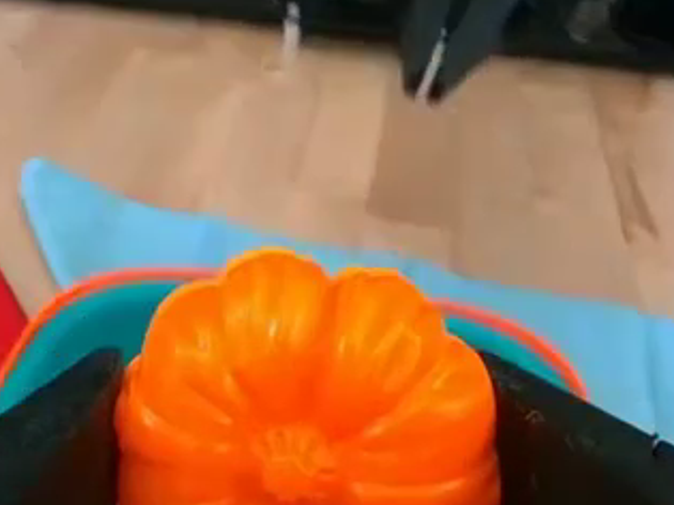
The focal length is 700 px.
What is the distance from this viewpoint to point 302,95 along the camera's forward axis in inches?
19.28

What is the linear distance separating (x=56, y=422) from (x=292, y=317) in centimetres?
3.0

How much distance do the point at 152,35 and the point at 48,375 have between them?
0.40m

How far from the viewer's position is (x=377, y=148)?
1.481 ft

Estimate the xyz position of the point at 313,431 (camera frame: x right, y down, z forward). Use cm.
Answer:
(-0.3, 2.2, 8.6)

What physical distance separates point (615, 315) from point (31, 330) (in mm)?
281

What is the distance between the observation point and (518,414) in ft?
0.29

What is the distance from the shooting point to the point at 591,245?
40.6 centimetres

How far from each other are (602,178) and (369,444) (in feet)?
1.33

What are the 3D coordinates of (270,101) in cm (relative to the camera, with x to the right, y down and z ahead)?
(-4.7, -10.4, 47.9)

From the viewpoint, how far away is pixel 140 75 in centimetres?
48.8

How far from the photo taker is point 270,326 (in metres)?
0.09

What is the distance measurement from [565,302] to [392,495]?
303 millimetres

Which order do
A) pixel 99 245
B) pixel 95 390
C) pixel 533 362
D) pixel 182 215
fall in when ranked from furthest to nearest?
pixel 182 215 → pixel 99 245 → pixel 533 362 → pixel 95 390

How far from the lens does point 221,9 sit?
55.5 cm

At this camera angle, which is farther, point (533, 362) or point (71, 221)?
point (71, 221)

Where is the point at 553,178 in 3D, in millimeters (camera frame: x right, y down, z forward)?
(129, -45, 447)

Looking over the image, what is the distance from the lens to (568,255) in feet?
1.30

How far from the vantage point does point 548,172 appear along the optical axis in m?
0.45

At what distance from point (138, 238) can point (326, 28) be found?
261 mm

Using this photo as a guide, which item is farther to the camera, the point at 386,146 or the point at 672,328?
the point at 386,146

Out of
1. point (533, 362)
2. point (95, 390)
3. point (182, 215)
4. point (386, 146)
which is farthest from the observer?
point (386, 146)

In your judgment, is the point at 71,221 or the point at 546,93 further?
the point at 546,93
